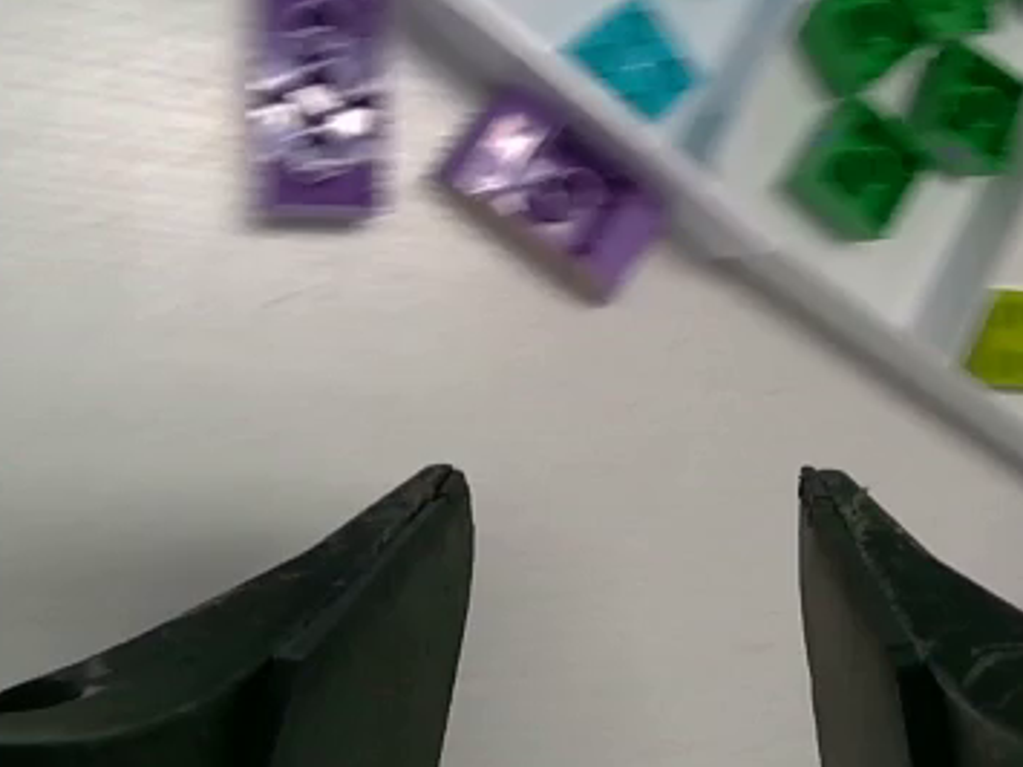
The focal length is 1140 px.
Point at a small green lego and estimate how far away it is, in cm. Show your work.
Location: (857, 168)
Edge pixels: (826, 223), (888, 119)
Span in the image = sqrt((888 - 826)**2 + (223 - 119)**2) = 121 px
Real span ~ 3.7 cm
Depth = focal length * real span / span in the image = 1140 * 3.7 / 121 = 34.9 cm
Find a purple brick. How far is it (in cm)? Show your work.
Location: (551, 188)
Edge pixels: (473, 127), (643, 256)
Span in the image = sqrt((643 - 473)**2 + (256 - 127)**2) = 213 px
Real span ~ 5.9 cm
Depth = focal length * real span / span in the image = 1140 * 5.9 / 213 = 31.6 cm
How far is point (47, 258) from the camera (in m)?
0.280
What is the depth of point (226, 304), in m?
0.297
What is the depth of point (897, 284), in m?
0.374
